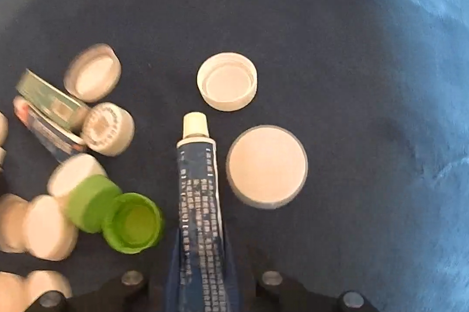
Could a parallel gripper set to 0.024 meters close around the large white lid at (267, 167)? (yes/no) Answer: No.
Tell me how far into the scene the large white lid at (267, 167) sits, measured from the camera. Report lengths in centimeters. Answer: ~12.9 centimeters.
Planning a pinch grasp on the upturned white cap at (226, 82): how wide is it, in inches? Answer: ~1.4 inches.
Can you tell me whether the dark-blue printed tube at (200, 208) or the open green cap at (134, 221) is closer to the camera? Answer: The dark-blue printed tube.
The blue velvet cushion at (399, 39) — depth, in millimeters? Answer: ~137 millimeters.
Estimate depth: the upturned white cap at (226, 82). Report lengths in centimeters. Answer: ~15.3 centimeters.
